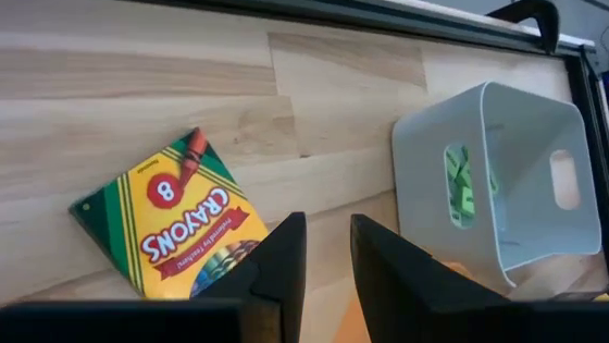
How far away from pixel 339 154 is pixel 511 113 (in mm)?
192

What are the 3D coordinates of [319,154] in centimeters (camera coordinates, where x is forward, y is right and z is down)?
(24.8, 1.0, -1.2)

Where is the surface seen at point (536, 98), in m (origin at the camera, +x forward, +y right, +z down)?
(0.303, 0.199, -0.063)

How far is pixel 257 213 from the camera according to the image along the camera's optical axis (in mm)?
203

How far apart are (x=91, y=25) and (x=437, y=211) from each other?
0.24 meters

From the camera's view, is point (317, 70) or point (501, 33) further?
point (501, 33)

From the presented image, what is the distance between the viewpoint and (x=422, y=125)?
26.9cm

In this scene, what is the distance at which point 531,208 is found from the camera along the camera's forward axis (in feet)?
1.22

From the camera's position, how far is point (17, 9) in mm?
162

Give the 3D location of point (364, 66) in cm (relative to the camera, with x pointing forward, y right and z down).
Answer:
(28.9, 5.0, -8.6)

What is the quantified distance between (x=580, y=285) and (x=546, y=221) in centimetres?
20.9

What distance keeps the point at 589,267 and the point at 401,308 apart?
603mm

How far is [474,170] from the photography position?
238 millimetres

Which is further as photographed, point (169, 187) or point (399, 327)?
point (169, 187)

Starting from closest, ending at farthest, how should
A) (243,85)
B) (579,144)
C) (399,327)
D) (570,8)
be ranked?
(399,327) → (243,85) → (579,144) → (570,8)

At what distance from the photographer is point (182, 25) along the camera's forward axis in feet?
0.67

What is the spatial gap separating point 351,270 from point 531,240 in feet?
0.69

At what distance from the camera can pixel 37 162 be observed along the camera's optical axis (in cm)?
15.8

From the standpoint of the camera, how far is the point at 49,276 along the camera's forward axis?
6.12 inches

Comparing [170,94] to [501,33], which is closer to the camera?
[170,94]

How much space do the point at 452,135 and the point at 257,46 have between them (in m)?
0.15

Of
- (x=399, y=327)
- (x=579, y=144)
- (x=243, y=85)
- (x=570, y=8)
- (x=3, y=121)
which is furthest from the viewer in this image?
(x=570, y=8)

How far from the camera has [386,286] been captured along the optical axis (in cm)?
7.5
